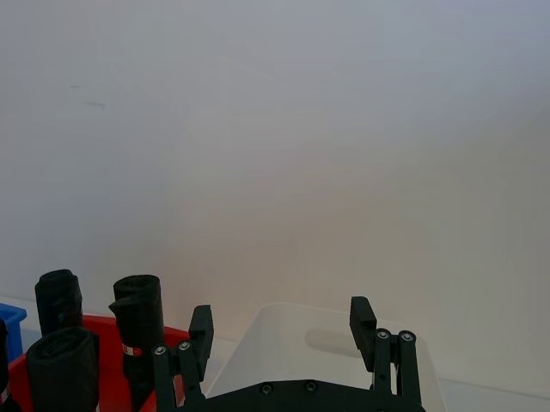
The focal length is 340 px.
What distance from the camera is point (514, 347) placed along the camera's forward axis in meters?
0.441

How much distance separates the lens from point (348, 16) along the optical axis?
387 millimetres

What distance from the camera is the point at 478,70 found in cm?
37.2

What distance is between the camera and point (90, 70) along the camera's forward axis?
47.2 cm

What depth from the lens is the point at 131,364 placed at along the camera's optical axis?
14.31 inches

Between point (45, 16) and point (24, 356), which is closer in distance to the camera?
point (24, 356)

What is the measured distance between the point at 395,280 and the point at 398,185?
5.08 inches

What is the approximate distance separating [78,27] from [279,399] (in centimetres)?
54.1

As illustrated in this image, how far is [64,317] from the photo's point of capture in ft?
1.184

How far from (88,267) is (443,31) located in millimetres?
606

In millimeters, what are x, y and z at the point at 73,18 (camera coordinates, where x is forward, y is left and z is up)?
(458, 274, 258)

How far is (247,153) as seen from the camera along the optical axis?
45.2cm

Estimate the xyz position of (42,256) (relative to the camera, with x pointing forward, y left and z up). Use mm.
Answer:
(572, 395, -85)

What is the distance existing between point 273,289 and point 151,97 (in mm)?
321

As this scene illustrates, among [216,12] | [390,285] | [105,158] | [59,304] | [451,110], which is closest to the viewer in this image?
[59,304]

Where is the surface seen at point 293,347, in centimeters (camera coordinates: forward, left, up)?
(42.9, -2.5, -17.9)

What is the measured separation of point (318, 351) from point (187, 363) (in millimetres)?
327

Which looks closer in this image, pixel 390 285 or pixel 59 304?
pixel 59 304

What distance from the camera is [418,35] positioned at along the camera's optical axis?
1.236 ft

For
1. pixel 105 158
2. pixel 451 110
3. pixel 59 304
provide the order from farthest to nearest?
1. pixel 105 158
2. pixel 451 110
3. pixel 59 304

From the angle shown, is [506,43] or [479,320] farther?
[479,320]

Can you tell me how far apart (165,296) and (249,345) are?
223 millimetres

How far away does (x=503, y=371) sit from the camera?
453mm
